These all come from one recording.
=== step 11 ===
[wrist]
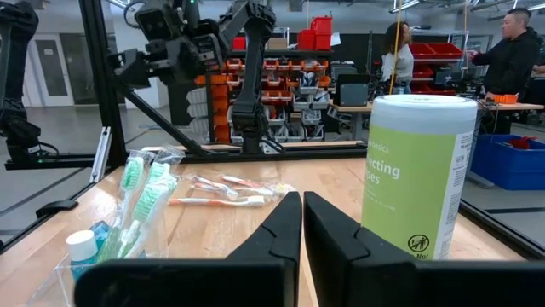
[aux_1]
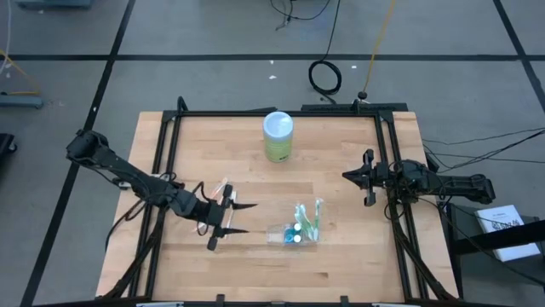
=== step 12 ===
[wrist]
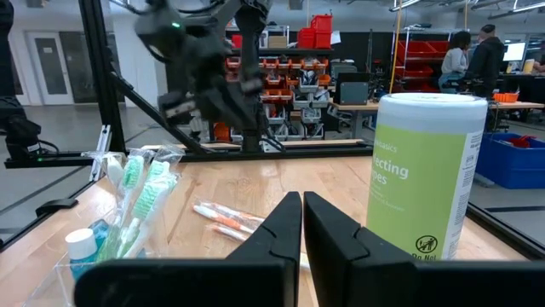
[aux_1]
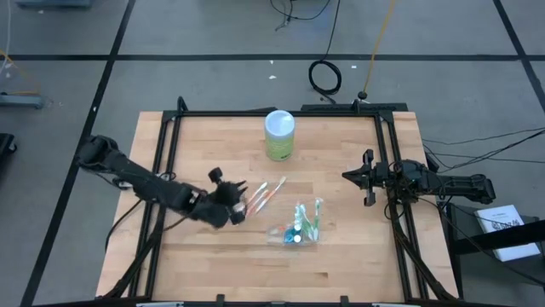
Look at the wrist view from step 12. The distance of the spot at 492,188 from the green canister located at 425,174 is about 9.2 feet.
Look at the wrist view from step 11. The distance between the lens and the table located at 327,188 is 1.9 feet.
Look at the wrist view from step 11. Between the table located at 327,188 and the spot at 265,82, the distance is 6.1 feet.
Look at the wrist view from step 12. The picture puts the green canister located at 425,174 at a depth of 0.9 feet.
